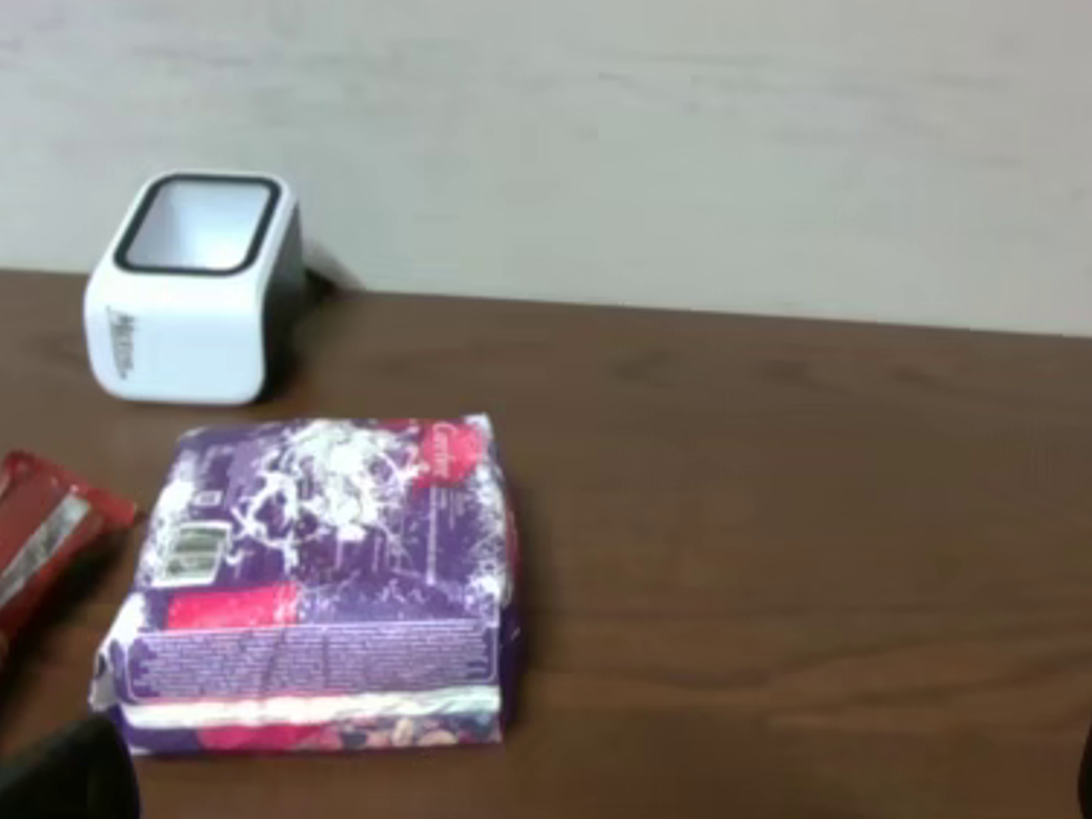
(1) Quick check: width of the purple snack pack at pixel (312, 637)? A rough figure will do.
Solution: My estimate is 11 cm.
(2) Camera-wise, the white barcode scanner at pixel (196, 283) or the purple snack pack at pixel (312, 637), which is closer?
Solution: The nearer one is the purple snack pack.
